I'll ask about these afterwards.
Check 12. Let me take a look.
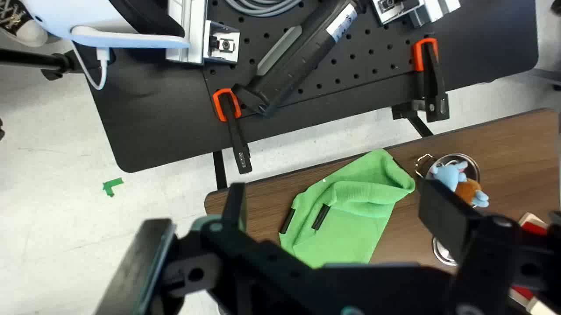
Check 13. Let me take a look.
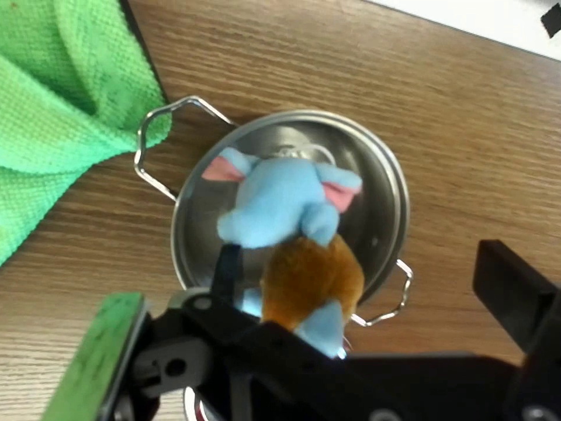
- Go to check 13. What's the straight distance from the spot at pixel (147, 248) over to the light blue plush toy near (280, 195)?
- About 3.1 in apart.
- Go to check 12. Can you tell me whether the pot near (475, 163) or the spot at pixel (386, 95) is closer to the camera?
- The spot at pixel (386, 95) is nearer.
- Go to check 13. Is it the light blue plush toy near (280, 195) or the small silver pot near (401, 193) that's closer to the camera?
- The light blue plush toy is the nearer one.
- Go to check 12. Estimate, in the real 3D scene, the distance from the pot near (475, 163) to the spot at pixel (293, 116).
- About 13.6 in apart.
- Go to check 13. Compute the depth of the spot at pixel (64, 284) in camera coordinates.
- 7.9 in, roughly.
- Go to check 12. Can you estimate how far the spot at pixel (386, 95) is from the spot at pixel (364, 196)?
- 6.7 in
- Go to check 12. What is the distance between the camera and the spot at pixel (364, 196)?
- That's 21.2 in.
